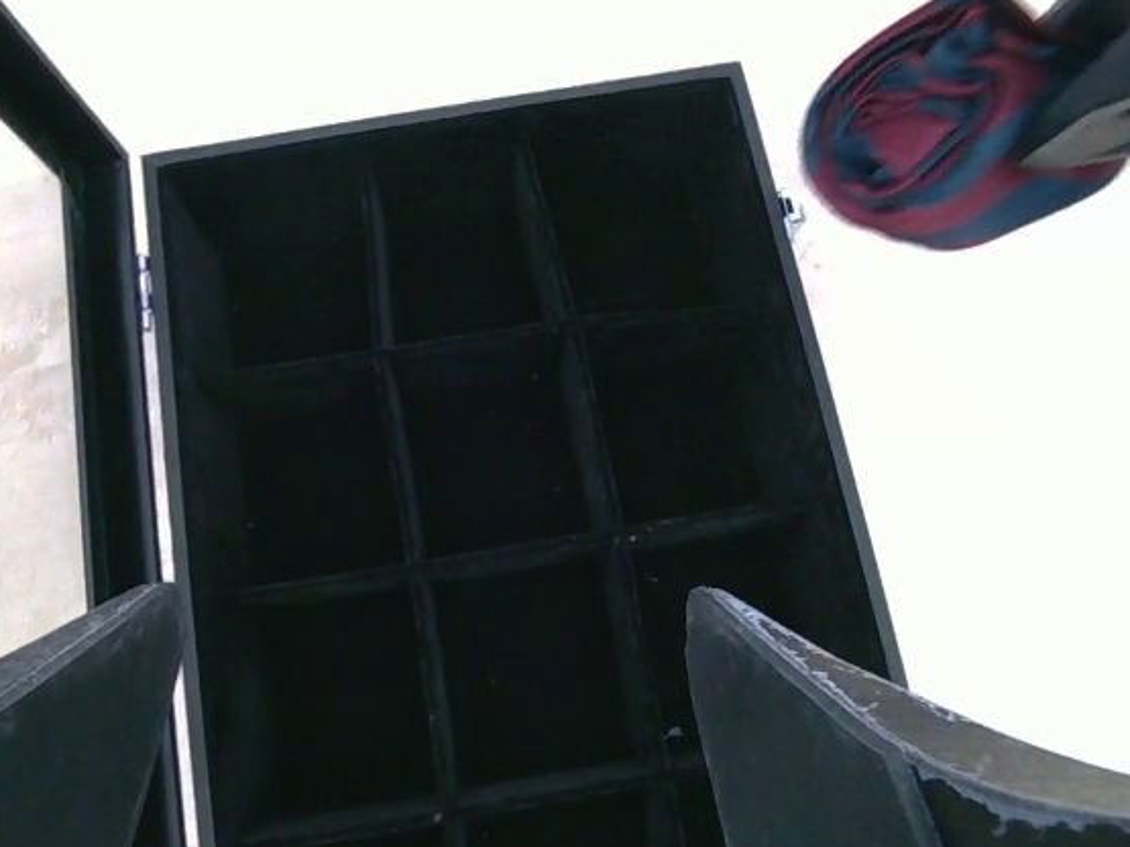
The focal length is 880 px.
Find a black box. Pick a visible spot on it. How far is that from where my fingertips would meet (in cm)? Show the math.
Where the fingertips would meet: pixel (430, 601), depth ~ 14.8 cm
Black box: pixel (501, 412), depth ~ 38.0 cm
Ahead = object depth - fingertip depth = 38.0 - 14.8 = 23.2 cm
Right of the fingertips ~ 1.9 cm
Down from the fingertips ~ -4.3 cm
Straight-line distance = sqrt(ahead**2 + right**2 + down**2) = sqrt(23.2**2 + 1.9**2 + (-4.3)**2) = 23.7 cm
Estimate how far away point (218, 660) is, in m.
0.313
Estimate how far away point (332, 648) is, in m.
0.343
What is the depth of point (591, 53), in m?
0.436
